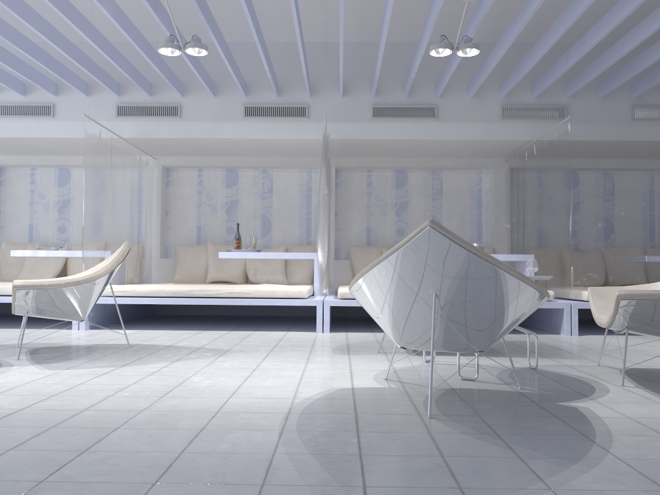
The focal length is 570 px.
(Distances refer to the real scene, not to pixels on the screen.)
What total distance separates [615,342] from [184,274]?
4759 mm

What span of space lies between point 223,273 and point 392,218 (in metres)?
2.25

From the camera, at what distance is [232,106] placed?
20.5 feet

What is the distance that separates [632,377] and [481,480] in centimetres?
197

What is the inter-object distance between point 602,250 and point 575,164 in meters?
1.13

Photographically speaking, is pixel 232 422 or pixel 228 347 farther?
pixel 228 347

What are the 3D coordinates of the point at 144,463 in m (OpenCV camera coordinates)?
(-0.52, 0.61, 1.61)

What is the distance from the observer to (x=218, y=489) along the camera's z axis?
4.67 ft

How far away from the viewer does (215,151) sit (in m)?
6.92

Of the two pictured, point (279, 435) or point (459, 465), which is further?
point (279, 435)

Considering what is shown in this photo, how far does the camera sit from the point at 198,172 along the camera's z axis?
745cm

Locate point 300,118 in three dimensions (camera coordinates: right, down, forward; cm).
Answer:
(-32, -141, 622)

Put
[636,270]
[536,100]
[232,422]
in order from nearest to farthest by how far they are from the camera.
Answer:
1. [232,422]
2. [536,100]
3. [636,270]

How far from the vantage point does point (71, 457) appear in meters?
1.66

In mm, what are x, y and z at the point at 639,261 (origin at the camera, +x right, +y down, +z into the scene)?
(3265, 146, 6039)

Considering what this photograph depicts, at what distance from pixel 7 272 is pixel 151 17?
3683 millimetres

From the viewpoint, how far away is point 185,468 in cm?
157

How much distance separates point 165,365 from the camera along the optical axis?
3308 mm

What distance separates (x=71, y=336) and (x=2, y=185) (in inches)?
151

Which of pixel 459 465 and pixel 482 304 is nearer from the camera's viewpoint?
pixel 459 465

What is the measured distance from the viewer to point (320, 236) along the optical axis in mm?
5271

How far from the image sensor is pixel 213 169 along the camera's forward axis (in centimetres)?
745

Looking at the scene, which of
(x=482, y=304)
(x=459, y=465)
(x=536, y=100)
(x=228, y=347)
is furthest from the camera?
(x=536, y=100)
